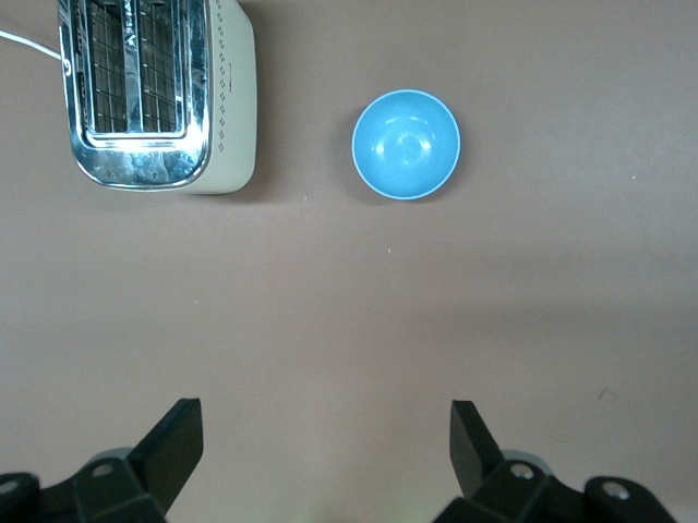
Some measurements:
**I want to know how far the surface at (412, 444) is from the camera. Measure in cm. Use a full sentence.**
From the viewpoint of this photo, the surface at (412, 444) is 63.6 centimeters away.

**What's the distance to the surface at (339, 413) from the camera position, in cm? Use a full sentence.**
From the viewpoint of this photo, the surface at (339, 413) is 63.8 centimeters away.

**Give the depth of the surface at (568, 422) relative to the camera. Measure in cm. Use a full sentence.**
From the viewpoint of this photo, the surface at (568, 422) is 61.3 centimeters away.

**How far does the surface at (381, 229) lie from the point of view of this shot, in cm? Use a full sentence.**
Measured from the camera, the surface at (381, 229) is 59.8 centimeters away.

**If I drew a straight line from the surface at (153, 457) to the surface at (412, 444), how long would it be, in cm? Use a full sentence.**
As the crow flies, the surface at (153, 457) to the surface at (412, 444) is 58.2 centimeters.

**Of the surface at (153, 457) and the surface at (394, 182), which lies nearer to the camera? Use a full sentence.**
For the surface at (153, 457) versus the surface at (394, 182), closer to the camera is the surface at (153, 457).

**What is the distance between the surface at (381, 229) and the surface at (527, 428), measured point to point, in cm? Use a full sentence.**
The real-world distance between the surface at (381, 229) and the surface at (527, 428) is approximately 36.5 centimeters.

